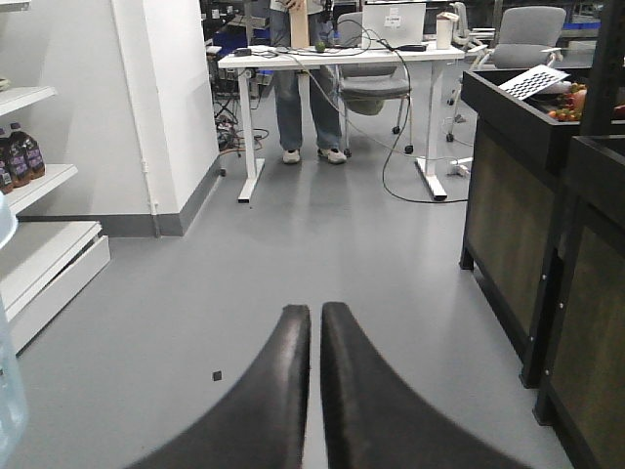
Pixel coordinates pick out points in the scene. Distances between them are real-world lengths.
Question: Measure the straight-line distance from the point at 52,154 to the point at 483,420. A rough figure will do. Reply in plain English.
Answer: The 3D distance between the point at 52,154 and the point at 483,420 comes to 7 feet.

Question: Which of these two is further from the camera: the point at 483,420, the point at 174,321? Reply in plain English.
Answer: Depth comparison of the point at 483,420 and the point at 174,321: the farther is the point at 174,321.

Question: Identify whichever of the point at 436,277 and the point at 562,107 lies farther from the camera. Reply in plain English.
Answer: In this photo, of the point at 436,277 and the point at 562,107, the more distant one is the point at 436,277.

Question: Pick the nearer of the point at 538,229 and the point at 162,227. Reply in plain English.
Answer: Comparing the point at 538,229 and the point at 162,227, the smaller distance from the camera belongs to the point at 538,229.

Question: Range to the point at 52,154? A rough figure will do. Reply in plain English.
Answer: The camera depth at the point at 52,154 is 7 feet.

